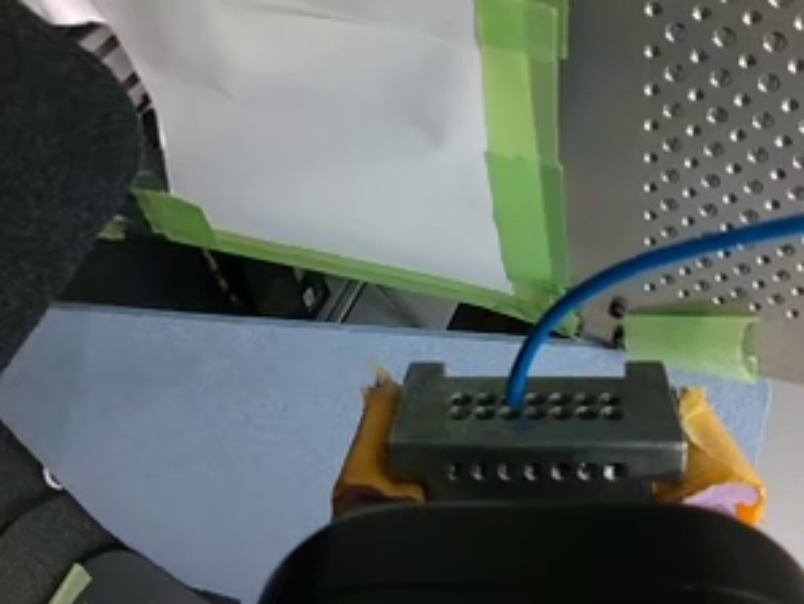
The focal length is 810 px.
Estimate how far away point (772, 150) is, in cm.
37.1
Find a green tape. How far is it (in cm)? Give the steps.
Pixel: (694, 339)
Endpoints: (627, 339), (746, 348)
Apparent size = sqrt((746 - 627)^2 + (348 - 339)^2) = 119 px
Real size: about 7.4 cm
Depth = focal length * real size / apparent size = 810 * 7.4 / 119 = 50.4 cm
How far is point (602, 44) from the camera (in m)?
0.358
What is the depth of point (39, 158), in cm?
48.8
